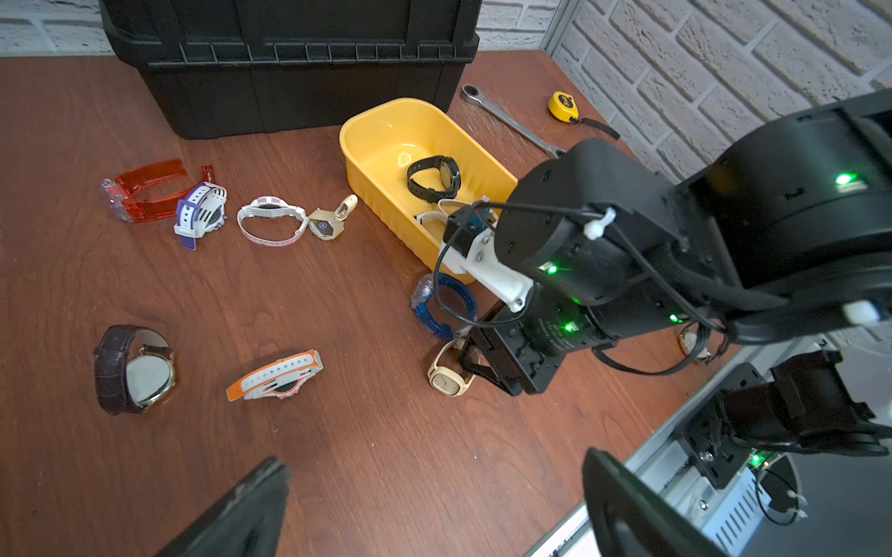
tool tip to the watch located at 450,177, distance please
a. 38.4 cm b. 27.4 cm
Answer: a. 38.4 cm
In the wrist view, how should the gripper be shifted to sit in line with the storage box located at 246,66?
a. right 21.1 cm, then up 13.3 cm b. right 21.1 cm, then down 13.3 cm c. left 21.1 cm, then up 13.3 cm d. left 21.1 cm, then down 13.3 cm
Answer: c. left 21.1 cm, then up 13.3 cm
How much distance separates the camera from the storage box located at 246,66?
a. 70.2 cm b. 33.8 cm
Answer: b. 33.8 cm
